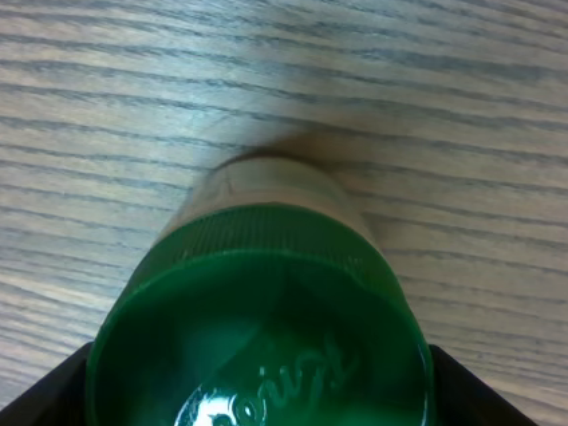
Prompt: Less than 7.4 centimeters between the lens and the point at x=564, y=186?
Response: No.

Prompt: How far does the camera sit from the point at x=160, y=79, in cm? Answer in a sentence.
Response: From the viewpoint of this photo, the point at x=160, y=79 is 14.1 centimeters away.

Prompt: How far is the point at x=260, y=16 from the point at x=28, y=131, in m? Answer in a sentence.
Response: As the crow flies, the point at x=260, y=16 to the point at x=28, y=131 is 0.089 meters.

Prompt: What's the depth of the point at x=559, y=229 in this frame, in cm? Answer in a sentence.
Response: The estimated depth of the point at x=559, y=229 from the camera is 15.6 centimeters.

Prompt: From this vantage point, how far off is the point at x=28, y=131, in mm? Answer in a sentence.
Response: From the lens, the point at x=28, y=131 is about 149 millimeters away.

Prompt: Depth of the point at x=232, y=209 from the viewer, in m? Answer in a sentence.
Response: In camera coordinates, the point at x=232, y=209 has a depth of 0.087 meters.

